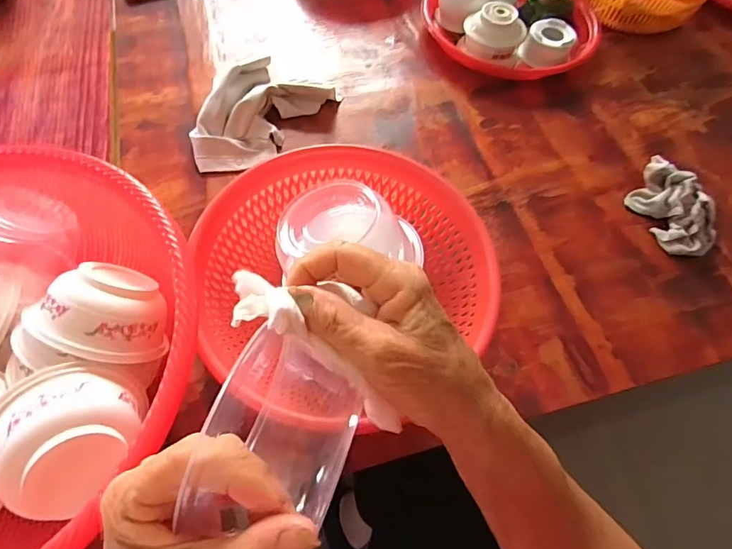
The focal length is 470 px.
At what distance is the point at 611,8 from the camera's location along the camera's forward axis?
0.688m

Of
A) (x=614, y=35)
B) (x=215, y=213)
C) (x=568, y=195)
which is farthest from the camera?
(x=614, y=35)

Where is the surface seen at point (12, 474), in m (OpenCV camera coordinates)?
(-0.226, 0.127, 0.302)

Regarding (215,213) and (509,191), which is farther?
(509,191)

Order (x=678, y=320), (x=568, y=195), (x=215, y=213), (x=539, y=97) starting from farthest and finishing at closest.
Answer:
(x=539, y=97) → (x=568, y=195) → (x=678, y=320) → (x=215, y=213)

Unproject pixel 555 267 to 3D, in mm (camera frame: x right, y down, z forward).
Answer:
(199, -10, 517)

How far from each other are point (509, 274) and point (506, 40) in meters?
0.347

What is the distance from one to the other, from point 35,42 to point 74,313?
1.689 feet

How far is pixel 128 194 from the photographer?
380 mm

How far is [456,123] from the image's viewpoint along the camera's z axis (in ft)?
1.943

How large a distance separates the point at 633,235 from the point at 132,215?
1.715 ft

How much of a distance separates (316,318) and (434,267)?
0.855 ft

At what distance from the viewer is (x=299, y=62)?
65.1cm

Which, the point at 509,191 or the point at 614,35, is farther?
the point at 614,35

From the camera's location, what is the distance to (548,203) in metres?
0.555

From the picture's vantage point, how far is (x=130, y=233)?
40.0 centimetres

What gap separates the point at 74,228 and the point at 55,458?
0.212 metres

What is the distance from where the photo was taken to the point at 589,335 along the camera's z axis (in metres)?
0.489

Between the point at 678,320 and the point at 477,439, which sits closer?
the point at 477,439

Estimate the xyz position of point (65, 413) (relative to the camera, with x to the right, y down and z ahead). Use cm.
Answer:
(-20.3, 9.2, 31.8)

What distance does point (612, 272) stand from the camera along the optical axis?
20.69 inches

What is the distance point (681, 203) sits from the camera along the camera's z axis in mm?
533

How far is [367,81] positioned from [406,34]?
12.5 cm
